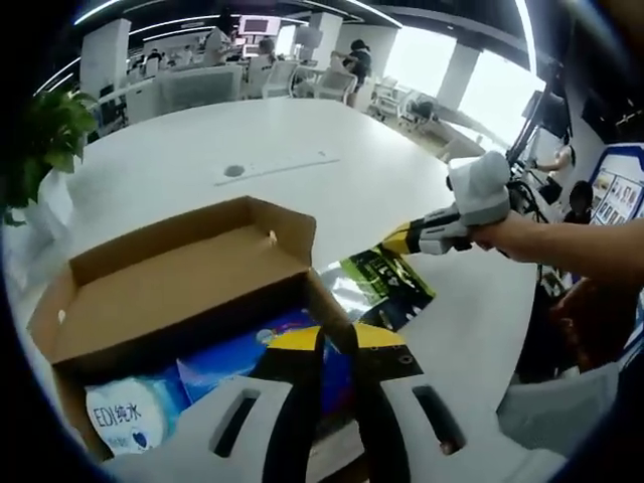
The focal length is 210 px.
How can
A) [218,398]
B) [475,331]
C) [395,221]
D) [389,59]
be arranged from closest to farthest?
[218,398] < [475,331] < [395,221] < [389,59]

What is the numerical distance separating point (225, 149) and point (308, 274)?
0.411 metres

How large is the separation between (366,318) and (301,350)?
0.537 feet

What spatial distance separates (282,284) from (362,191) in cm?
30.3

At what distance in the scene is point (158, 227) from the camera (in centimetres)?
19.7

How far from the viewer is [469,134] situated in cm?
178.1

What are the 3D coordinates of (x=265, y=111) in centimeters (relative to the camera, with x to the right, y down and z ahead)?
(-23.7, -44.2, 65.4)

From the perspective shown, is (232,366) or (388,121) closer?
(232,366)

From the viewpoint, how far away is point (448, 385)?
0.603 ft

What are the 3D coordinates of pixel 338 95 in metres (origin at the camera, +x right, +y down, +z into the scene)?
(0.101, -1.849, 2.422)

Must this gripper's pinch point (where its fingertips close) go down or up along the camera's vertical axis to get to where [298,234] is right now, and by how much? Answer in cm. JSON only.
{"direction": "up", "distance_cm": 4.9}

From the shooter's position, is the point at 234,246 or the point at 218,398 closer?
the point at 218,398

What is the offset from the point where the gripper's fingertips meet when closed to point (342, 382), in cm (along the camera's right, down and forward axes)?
(1.2, 6.4, 1.1)

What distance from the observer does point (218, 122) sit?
0.530m

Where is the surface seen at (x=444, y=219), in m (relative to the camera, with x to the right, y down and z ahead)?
(0.151, -0.018, 0.257)

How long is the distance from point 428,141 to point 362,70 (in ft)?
6.189

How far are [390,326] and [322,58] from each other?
5.451 meters

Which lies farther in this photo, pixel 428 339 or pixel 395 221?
pixel 395 221

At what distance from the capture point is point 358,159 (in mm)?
509

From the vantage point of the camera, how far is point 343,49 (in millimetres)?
2554

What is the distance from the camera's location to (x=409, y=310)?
250mm

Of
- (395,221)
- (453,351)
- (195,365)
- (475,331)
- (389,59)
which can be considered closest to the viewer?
(195,365)

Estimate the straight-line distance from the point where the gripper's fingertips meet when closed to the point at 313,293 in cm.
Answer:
3.7

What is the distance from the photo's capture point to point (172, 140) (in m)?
0.419

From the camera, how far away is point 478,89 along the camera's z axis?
9.669ft

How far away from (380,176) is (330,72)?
251.6 cm

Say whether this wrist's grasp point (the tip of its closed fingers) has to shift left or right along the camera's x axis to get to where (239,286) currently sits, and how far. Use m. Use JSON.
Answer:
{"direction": "left", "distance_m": 0.063}
